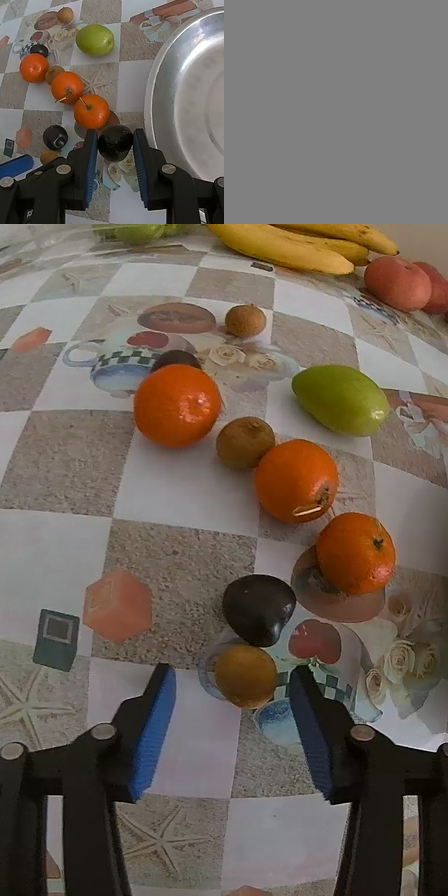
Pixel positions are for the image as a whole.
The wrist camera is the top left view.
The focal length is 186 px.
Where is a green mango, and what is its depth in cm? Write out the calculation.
Location: (95, 40)
Edge pixels: (75, 40), (114, 40)
Apparent span = 114 − 75 = 39 px
True span ≈ 4.7 cm
Distance from the camera = focal length × true span / apparent span = 186 × 4.7 / 39 = 22.4 cm
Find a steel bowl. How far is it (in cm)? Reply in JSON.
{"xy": [155, 72], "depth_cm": 17.0}
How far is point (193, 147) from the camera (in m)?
0.164
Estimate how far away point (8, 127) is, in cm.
23.5
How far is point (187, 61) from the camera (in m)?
0.191
